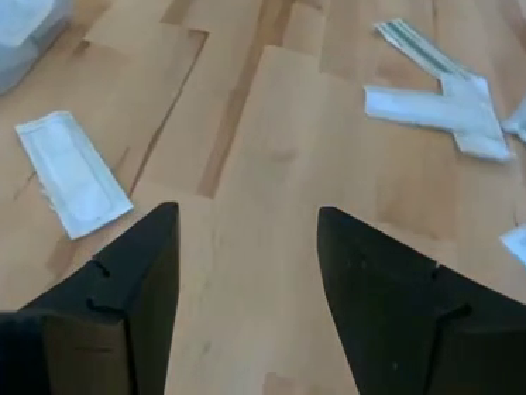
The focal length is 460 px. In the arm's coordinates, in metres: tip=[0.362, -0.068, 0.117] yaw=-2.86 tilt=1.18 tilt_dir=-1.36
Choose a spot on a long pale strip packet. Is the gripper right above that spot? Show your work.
Long pale strip packet: at (85, 192)
Going straight down, the gripper lands at: (199, 390)
Gap right in the picture: about -0.064 m
Gap up in the picture: about 0.096 m
Picture right, in the arm's axes = (cos(yaw), sin(yaw)) = (cos(-2.86), sin(-2.86)) = (-0.961, -0.278)
Picture up, in the arm's axes = (-sin(yaw), cos(yaw)) = (0.278, -0.961)
Move = gap right * picture right + gap up * picture up = -0.064 * (-0.961, -0.278) + 0.096 * (0.278, -0.961) = (0.088, -0.074) m
Goal = tip + move = (0.362, -0.068) + (0.088, -0.074) = (0.450, -0.142) m
Length of the move = sqrt(0.088^2 + (-0.074)^2) = 0.115 m
Lined up (within 0.02 m)? 0.115 >= 0.02, so no
